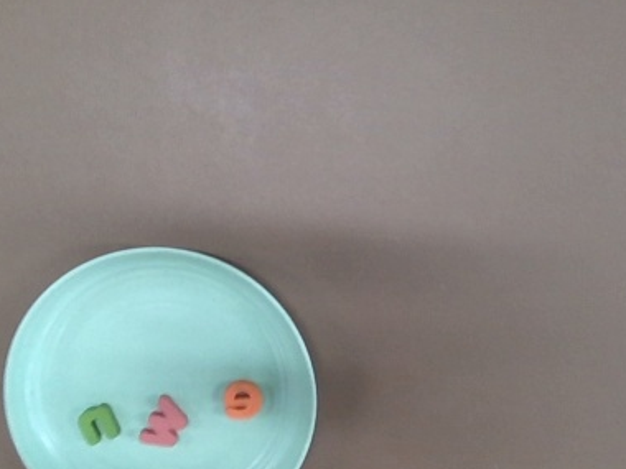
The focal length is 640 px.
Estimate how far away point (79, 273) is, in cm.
39.2
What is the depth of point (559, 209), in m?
0.395
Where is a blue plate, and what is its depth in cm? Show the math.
Location: (140, 325)
Endpoints: (5, 395), (315, 395)
Span in pixels = 315 - 5 = 310 px
Actual span ≈ 19.8 cm
Distance = focal length * actual span / span in pixels = 640 * 19.8 / 310 = 40.9 cm
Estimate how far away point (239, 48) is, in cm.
38.2
